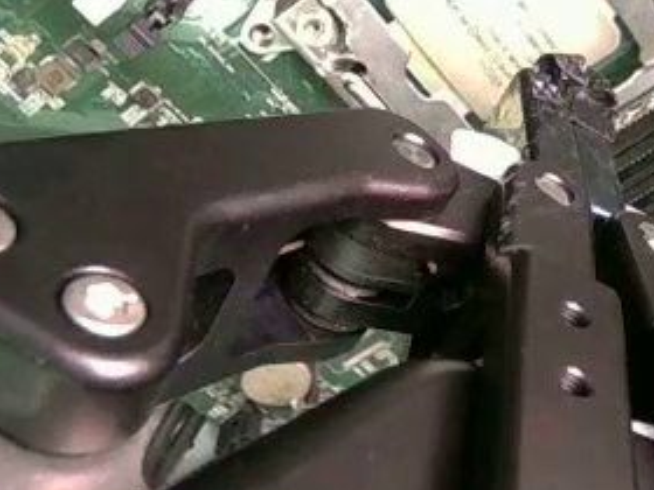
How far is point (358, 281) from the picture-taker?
0.111 m

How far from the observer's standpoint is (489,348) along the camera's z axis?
0.090 m

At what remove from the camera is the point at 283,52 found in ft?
0.703

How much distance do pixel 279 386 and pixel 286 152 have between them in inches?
6.90

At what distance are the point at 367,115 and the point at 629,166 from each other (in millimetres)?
129

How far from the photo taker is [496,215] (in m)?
0.115

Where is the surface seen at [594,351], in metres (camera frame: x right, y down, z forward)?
(0.026, 0.010, 0.088)

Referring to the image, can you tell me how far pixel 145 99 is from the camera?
0.738ft

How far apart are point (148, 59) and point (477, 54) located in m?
0.076

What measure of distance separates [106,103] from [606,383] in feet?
0.554

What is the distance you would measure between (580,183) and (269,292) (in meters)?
0.047

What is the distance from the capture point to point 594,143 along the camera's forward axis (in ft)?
0.468

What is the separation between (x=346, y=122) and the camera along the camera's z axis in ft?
0.368

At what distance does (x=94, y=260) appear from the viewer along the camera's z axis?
7.7 centimetres

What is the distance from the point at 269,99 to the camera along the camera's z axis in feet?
0.730

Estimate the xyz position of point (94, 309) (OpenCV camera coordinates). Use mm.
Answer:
(-17, 5, 73)

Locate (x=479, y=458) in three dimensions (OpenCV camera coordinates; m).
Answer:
(0.012, 0.017, 0.075)
